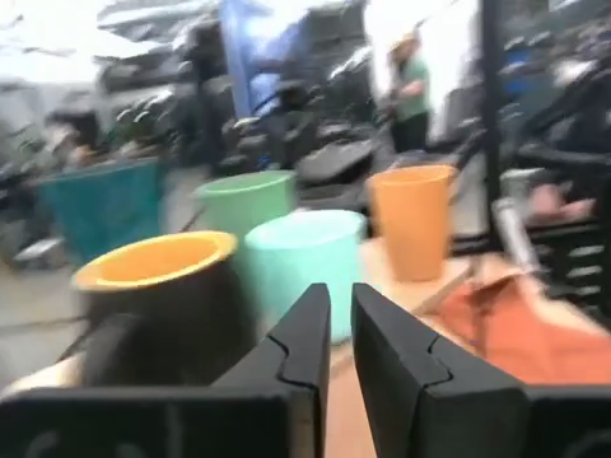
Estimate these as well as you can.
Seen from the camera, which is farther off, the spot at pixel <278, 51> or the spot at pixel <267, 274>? The spot at pixel <278, 51>
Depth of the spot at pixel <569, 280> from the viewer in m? 0.87 meters
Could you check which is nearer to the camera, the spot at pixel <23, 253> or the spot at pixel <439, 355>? The spot at pixel <439, 355>
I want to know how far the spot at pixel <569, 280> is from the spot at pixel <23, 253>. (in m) 4.87 meters
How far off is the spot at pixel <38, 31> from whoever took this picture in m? 4.63 meters
